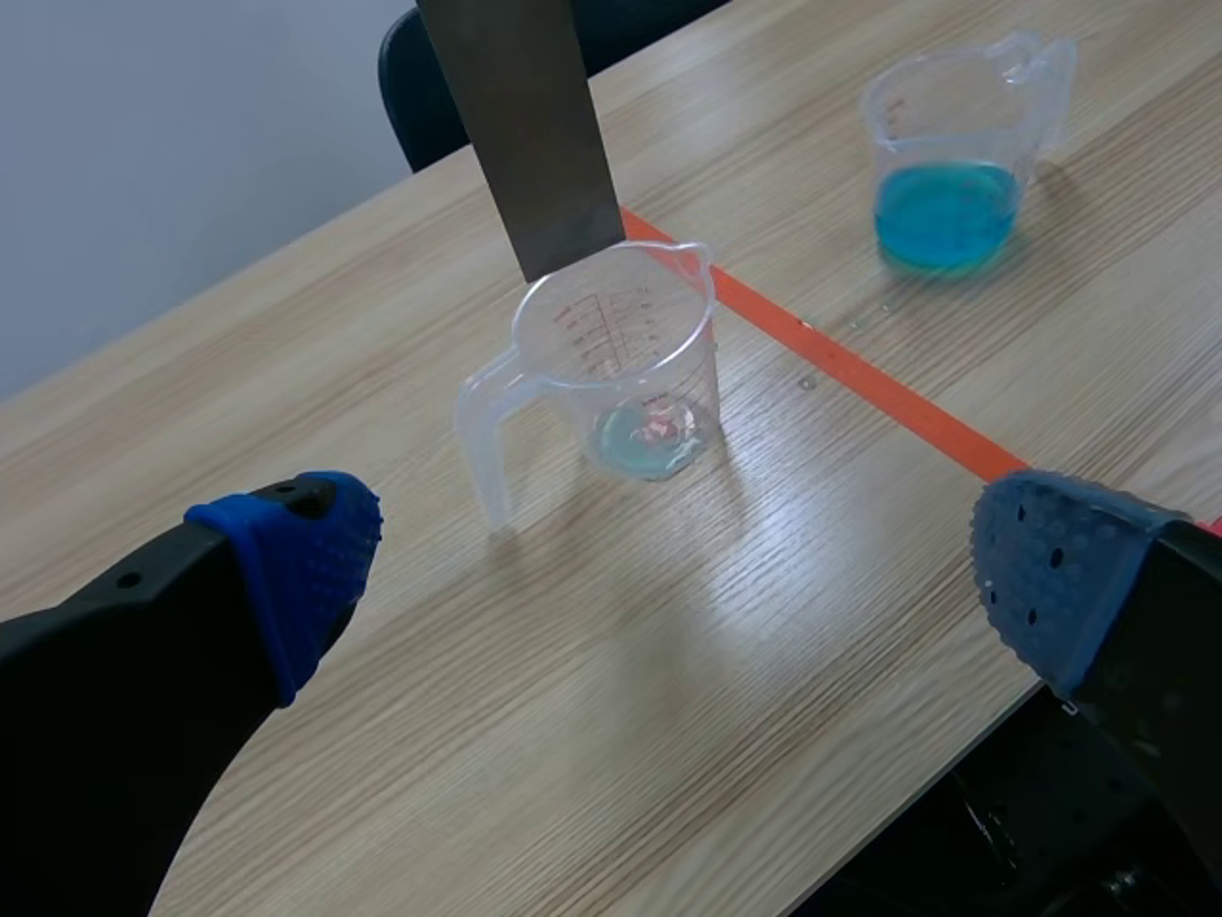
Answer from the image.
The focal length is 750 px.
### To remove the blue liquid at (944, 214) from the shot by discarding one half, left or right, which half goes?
right

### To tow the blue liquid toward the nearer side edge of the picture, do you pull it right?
yes

